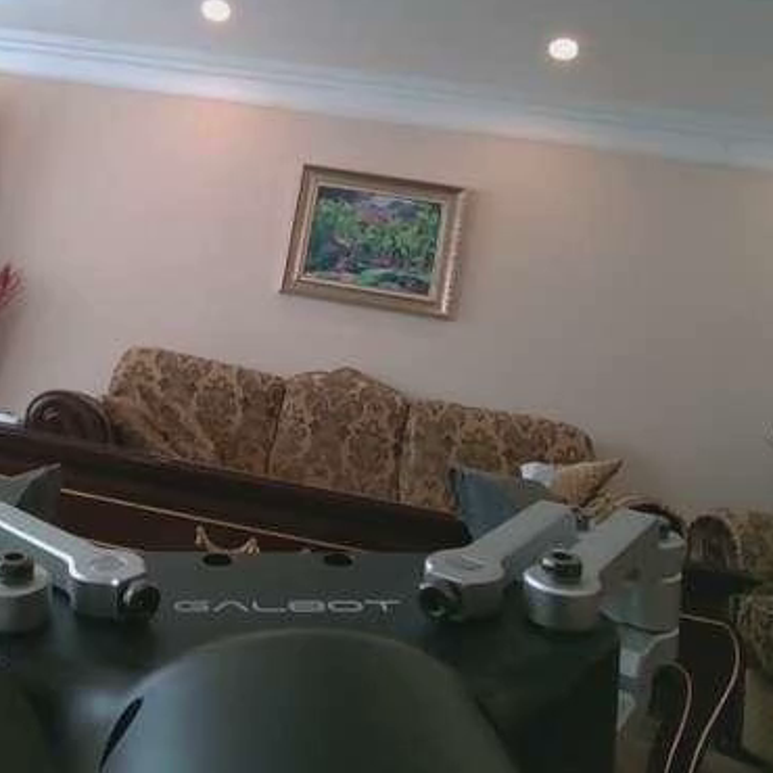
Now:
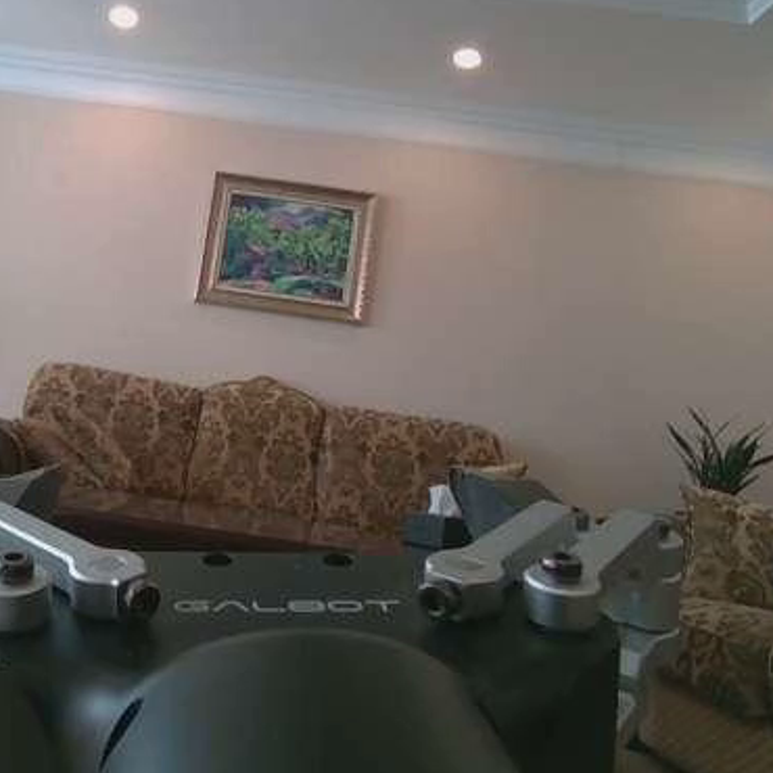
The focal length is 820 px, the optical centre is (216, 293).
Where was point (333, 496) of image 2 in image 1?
[416, 488]
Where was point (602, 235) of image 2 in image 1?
[705, 232]
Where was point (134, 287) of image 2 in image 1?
[220, 276]
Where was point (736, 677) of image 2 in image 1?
out of view
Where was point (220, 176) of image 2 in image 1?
[307, 169]
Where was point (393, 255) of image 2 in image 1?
[482, 250]
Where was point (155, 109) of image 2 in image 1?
[244, 103]
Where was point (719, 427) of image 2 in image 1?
out of view
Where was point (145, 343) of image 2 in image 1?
[229, 332]
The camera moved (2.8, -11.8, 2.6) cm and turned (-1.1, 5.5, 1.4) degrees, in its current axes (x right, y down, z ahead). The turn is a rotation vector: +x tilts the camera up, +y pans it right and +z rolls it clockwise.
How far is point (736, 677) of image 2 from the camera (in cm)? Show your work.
In image 1: out of view, so can't triangulate
Depth by eye ≈ 177.8 cm
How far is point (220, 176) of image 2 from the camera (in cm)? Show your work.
In image 1: (307, 169)
Lens distortion: small
Without the rotation = (307, 169) rotated by (1.1, -5.5, -1.4) degrees = (225, 152)
Shift in y = 152 - 176 = -24 px
Pixels from centre = 152 - 293 = -141 px
Depth = (focal length * move down - pixels from centre * move ahead) / shift = (820 * (-11.8) - (-141) * 2.6) / (-24) = (-9676 - (-366.6)) / (-24) = -9309.4 / (-24) = 387.9 cm
